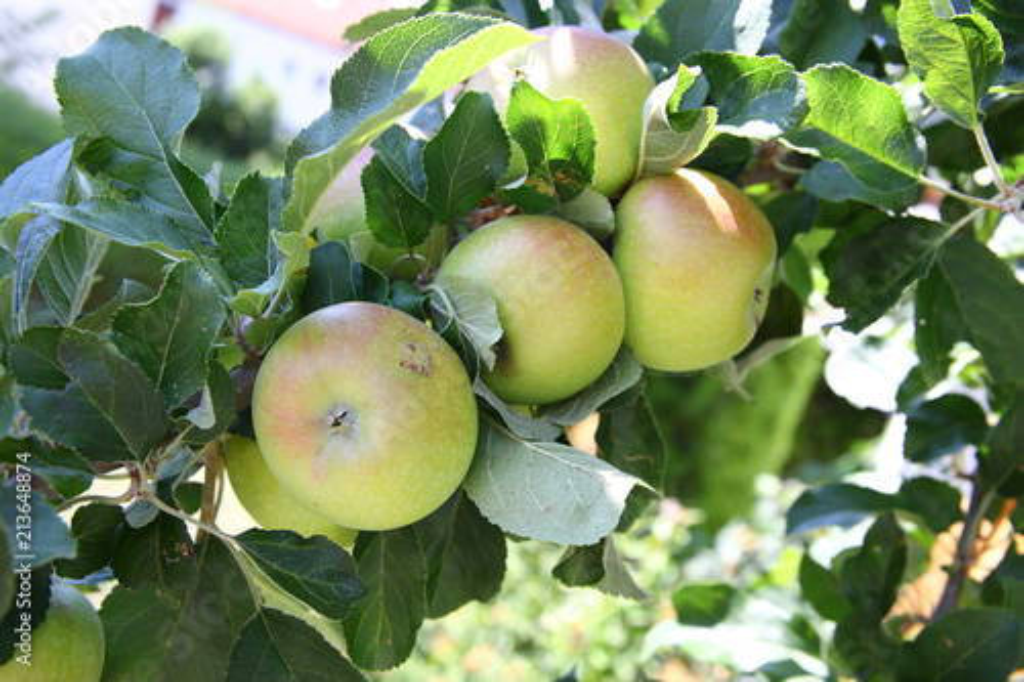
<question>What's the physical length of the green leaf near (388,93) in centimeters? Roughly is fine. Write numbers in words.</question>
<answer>nine centimetres</answer>
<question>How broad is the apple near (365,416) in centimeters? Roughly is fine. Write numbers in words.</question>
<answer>seven centimetres</answer>
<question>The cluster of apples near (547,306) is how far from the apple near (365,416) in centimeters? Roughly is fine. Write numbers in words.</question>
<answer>eight centimetres</answer>
